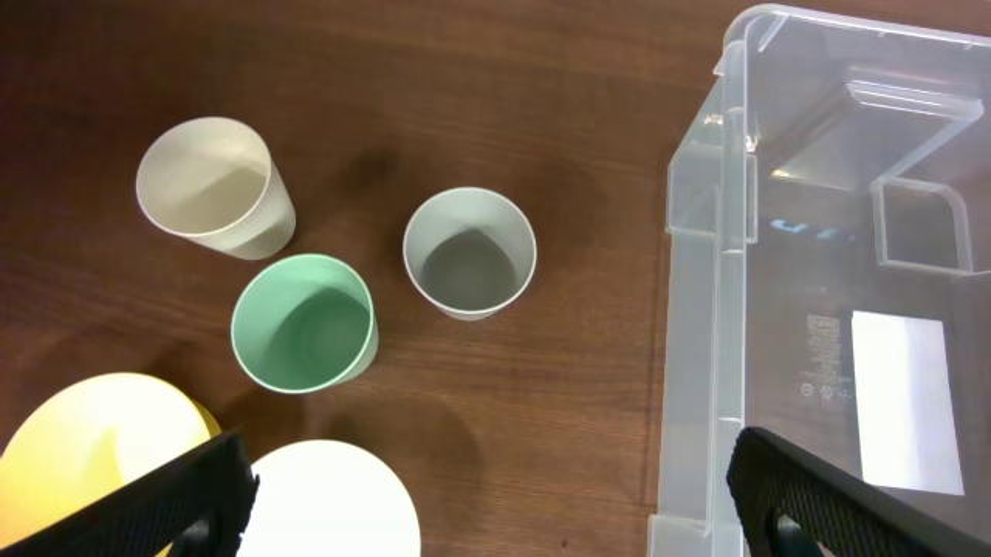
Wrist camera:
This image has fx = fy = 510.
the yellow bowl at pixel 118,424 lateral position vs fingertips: 25.0 centimeters to the left
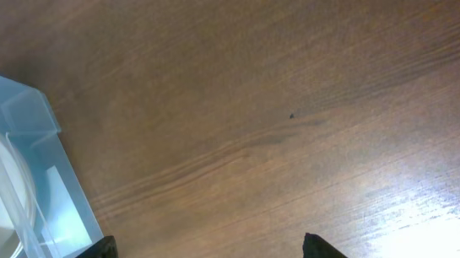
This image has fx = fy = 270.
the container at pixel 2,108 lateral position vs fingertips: 22.7 centimeters to the left
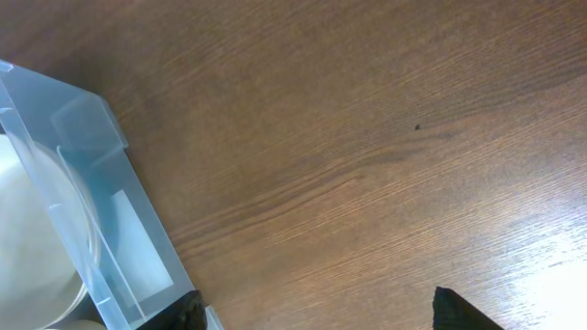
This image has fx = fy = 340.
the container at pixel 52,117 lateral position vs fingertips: 23.0 centimeters to the left
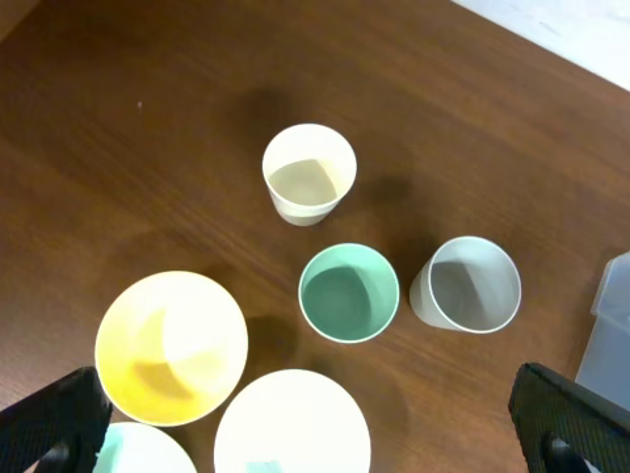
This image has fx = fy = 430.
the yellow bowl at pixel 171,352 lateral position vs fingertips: 12.7 centimeters to the left
